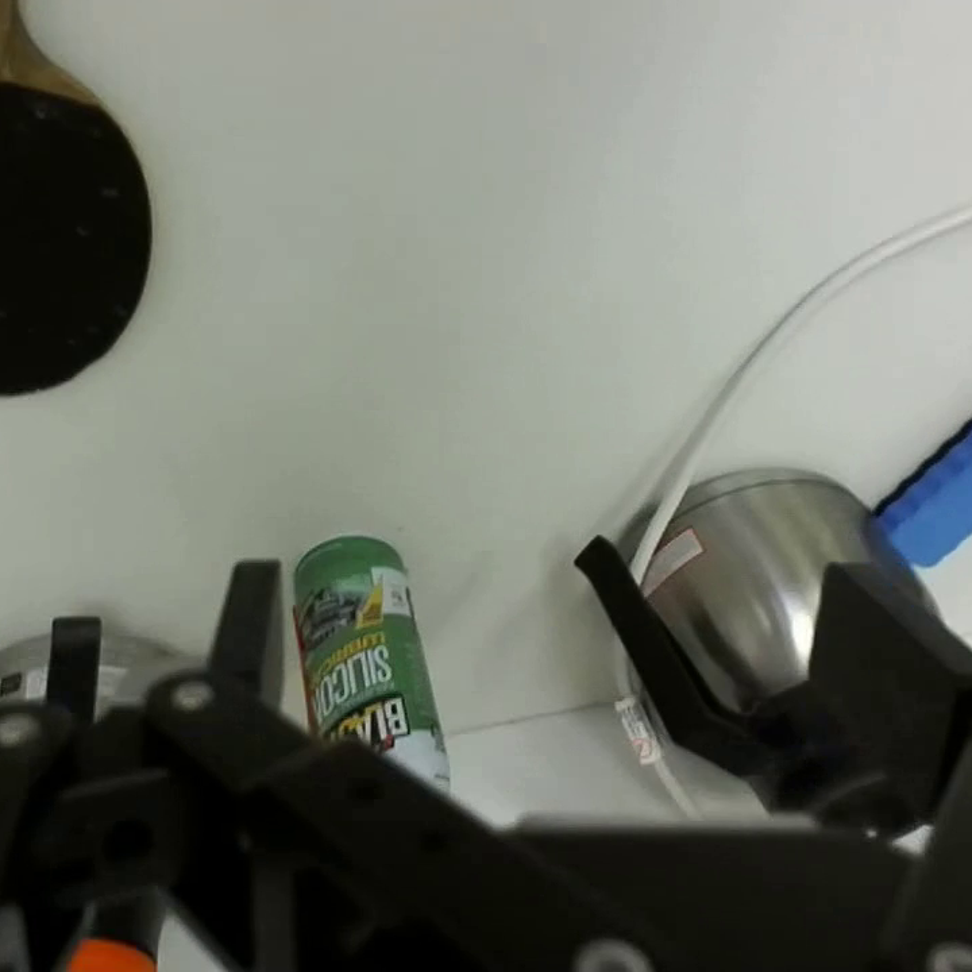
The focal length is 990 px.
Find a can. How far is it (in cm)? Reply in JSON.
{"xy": [355, 623], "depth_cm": 50.9}
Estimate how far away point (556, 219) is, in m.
0.445
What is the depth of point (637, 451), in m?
0.549
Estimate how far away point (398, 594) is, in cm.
53.7
